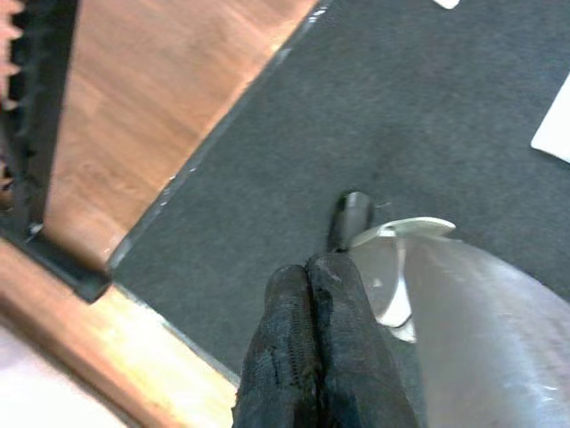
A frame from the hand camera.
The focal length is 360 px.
> Could you estimate how far pixel (x=48, y=320) is from the camera? Answer in a sentence.
I'd estimate 69.6 cm.
> Could you tell me how far apart the wooden floor at (x=161, y=98) and pixel (x=94, y=175) really are? Tell me briefly.
Around 19.3 cm.
> What distance is there between pixel (x=90, y=154) and pixel (x=99, y=207)? Answer in a sentence.
It's about 10.1 cm.
> What's the distance between pixel (x=48, y=320) and pixel (x=239, y=144)? Answer in a sentence.
I'd say 50.8 cm.
> Would the wooden floor at (x=161, y=98) be more than 30 cm from the camera in this shot? Return a boolean.
true
> Checking: how far is pixel (x=202, y=201) from pixel (x=215, y=147)? Tell me briefly.
About 10.6 cm apart.
> Give me the range from the camera to pixel (x=94, y=175). Tell me briefly.
Maybe 67.7 cm.
> Pixel (x=239, y=144): less than 40 cm from camera? Return a boolean.
false
